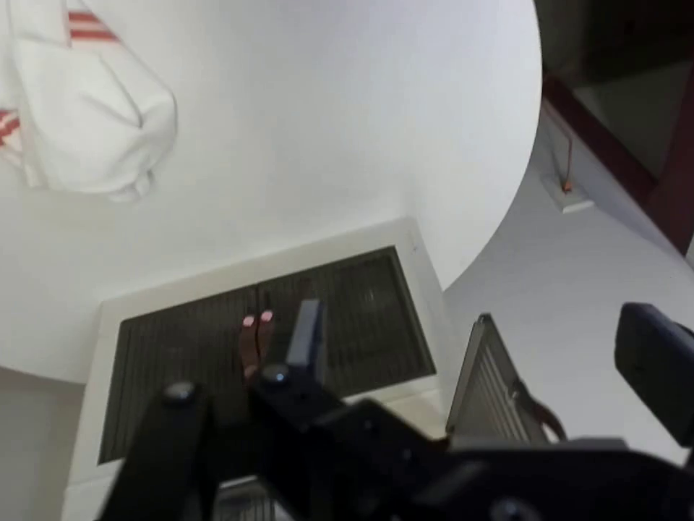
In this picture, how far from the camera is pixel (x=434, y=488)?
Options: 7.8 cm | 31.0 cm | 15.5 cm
7.8 cm
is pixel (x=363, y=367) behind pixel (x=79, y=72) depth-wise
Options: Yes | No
Yes
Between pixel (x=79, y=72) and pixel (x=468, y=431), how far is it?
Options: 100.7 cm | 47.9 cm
47.9 cm
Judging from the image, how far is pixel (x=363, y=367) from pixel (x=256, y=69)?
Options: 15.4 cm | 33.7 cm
33.7 cm
